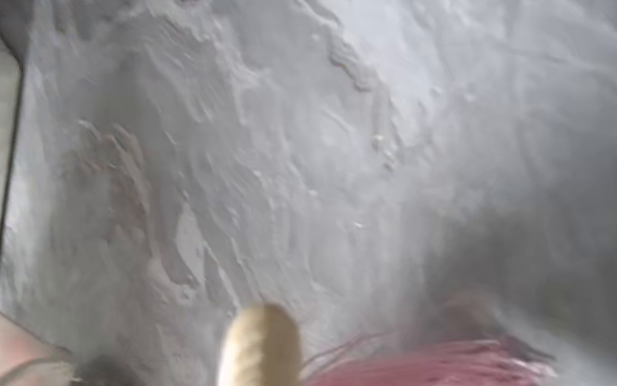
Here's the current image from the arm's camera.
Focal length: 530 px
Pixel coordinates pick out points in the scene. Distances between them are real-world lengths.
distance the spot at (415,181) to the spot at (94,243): 0.22 m
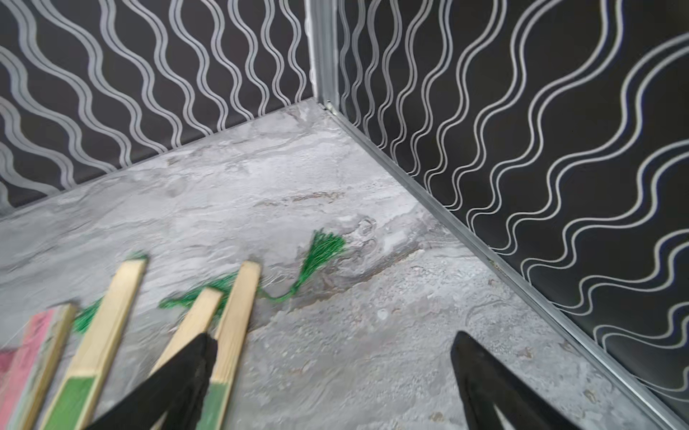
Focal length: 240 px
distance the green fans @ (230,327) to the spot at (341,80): 0.39 m
